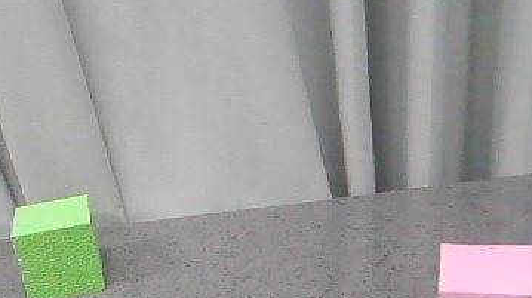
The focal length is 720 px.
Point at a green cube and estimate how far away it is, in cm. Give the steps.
Position in the image: (54, 236)
Edges: (47, 202), (66, 296)
Span in pixels = sqrt((66 - 47)**2 + (296 - 202)**2) = 96 px
Physical span ~ 7.9 cm
Distance from the camera = focal length * physical span / span in pixels = 720 * 7.9 / 96 = 59.2 cm
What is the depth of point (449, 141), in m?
0.702
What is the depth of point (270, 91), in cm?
64.7
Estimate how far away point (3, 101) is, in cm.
63.1
